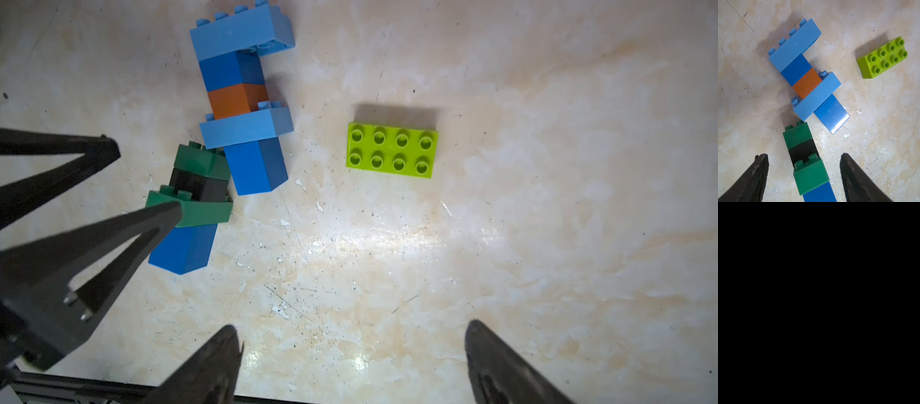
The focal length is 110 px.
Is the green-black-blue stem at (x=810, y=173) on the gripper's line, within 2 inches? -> Yes
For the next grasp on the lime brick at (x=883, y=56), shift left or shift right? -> right
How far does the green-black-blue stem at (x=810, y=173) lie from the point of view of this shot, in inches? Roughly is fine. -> 4
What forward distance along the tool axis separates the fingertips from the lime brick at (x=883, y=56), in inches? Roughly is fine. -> 4
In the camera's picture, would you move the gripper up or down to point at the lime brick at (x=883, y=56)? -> up
